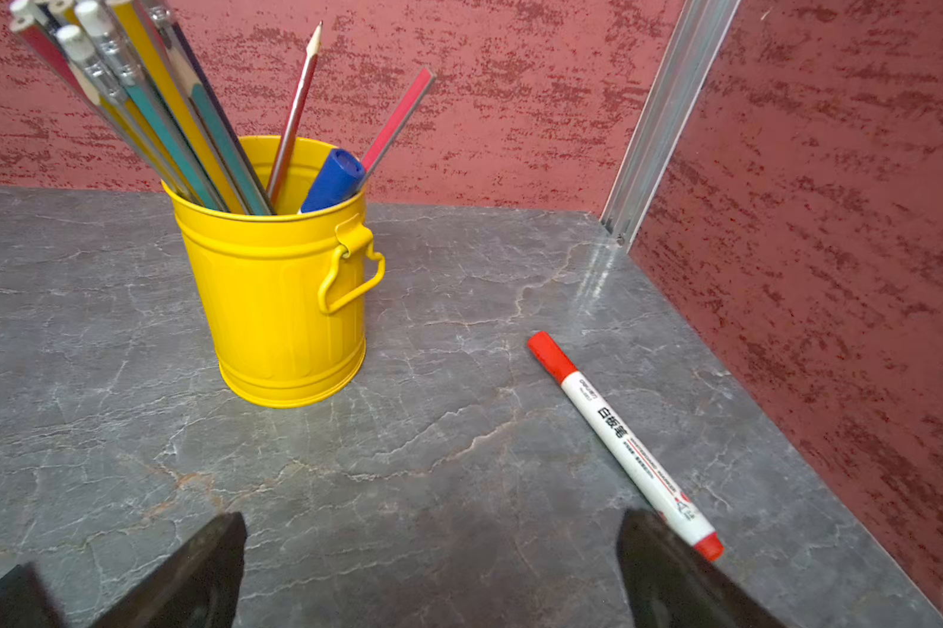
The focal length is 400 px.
Distance from the jaw tips to the yellow cup along the approach axis?
(A) 34.3 cm (B) 10.8 cm (C) 19.2 cm
=> B
Distance from the jaw tips to the marker along the approach axis?
(A) 2.6 cm (B) 5.2 cm (C) 20.9 cm (D) 10.4 cm
=> D
If I want the jaws centered on the yellow cup vertically in the wrist view, how far up or down do I go?
=> 0.4 cm up
How far do the fingertips need to slide left or right to match up with the yellow cup?
(A) 6.9 cm to the left (B) 6.9 cm to the right
=> A
